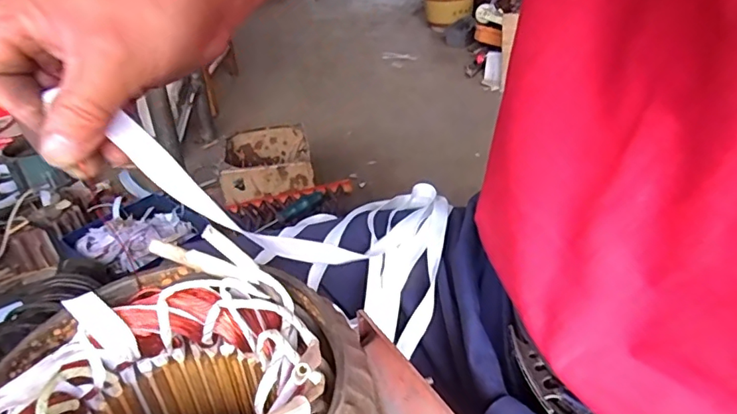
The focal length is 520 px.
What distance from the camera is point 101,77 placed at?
0.225m

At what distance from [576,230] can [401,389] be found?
5.16 inches

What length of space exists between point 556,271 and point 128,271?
1.016 meters

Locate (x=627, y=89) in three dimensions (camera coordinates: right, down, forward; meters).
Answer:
(0.124, -0.056, 0.250)

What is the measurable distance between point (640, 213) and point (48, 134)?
282 mm

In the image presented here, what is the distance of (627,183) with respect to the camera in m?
0.262

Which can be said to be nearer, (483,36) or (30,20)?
(30,20)

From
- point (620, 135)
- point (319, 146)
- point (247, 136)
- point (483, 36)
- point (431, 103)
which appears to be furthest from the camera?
point (483, 36)

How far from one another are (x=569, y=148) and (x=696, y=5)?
3.75 inches

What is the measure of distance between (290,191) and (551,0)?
2.777ft

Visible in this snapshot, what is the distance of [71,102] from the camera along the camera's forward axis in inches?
9.03

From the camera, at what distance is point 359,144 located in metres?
1.585

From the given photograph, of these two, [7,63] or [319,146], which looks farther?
[319,146]

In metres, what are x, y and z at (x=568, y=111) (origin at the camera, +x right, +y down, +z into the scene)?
(0.106, -0.051, 0.276)

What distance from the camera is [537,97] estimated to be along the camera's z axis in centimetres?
28.5

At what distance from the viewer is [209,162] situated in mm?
1540

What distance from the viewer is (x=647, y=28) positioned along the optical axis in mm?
226

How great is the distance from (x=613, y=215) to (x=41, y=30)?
0.287 meters

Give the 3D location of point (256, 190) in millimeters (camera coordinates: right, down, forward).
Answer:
(-228, -35, 1068)

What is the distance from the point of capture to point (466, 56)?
6.852ft

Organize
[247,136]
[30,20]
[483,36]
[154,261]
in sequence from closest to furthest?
1. [30,20]
2. [154,261]
3. [247,136]
4. [483,36]

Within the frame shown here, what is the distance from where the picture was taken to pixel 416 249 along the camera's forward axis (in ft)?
1.550

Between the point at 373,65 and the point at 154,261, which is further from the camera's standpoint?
the point at 373,65
